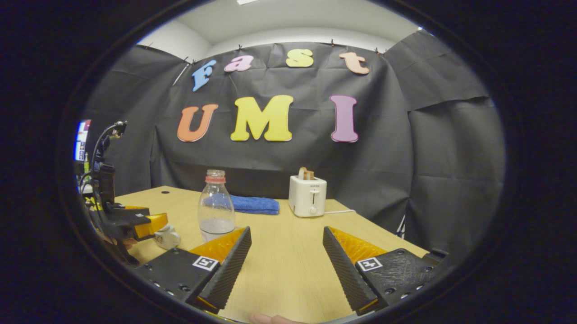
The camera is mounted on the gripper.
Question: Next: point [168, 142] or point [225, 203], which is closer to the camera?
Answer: Point [225, 203].

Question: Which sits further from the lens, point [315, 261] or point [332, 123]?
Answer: Point [332, 123].

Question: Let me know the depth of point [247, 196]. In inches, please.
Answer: About 30.4 in.

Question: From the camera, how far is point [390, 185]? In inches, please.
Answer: About 24.3 in.

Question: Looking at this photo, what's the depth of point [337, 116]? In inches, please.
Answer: About 26.4 in.

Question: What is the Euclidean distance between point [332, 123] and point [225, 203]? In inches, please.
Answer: About 26.2 in.

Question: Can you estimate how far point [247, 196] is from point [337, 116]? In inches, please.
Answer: About 26.9 in.

